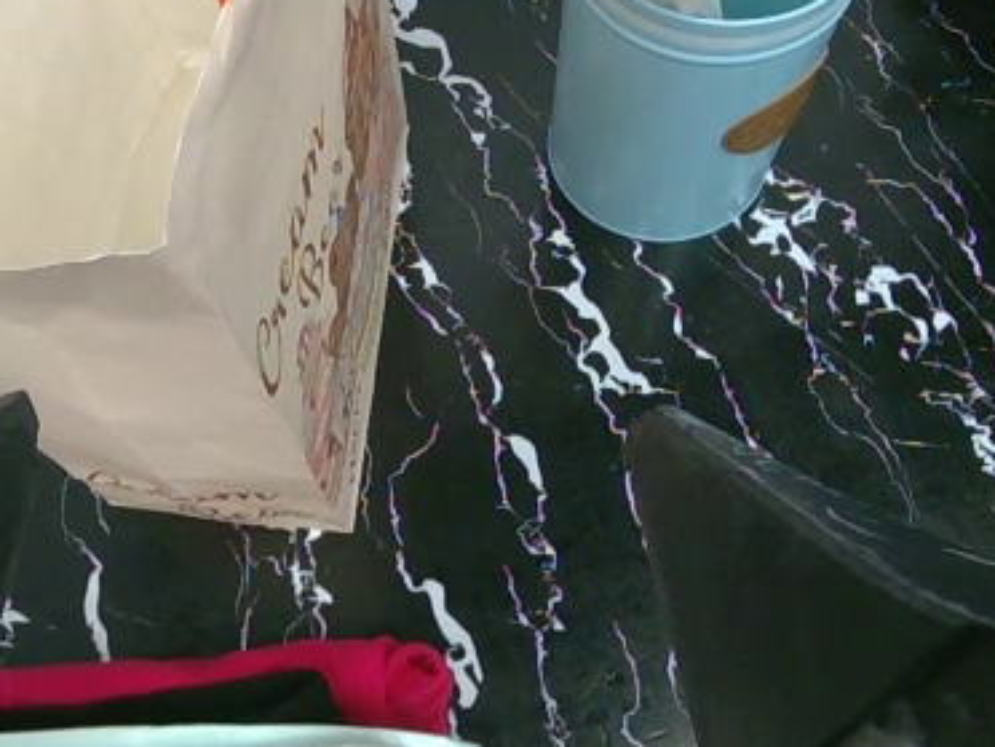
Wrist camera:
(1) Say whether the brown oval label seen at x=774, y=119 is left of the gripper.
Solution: no
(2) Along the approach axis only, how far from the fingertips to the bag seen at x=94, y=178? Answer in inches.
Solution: ~9.5 in
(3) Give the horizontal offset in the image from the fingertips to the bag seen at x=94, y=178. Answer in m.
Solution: 0.106 m to the left
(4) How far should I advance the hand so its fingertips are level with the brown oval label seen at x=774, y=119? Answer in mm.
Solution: ~239 mm
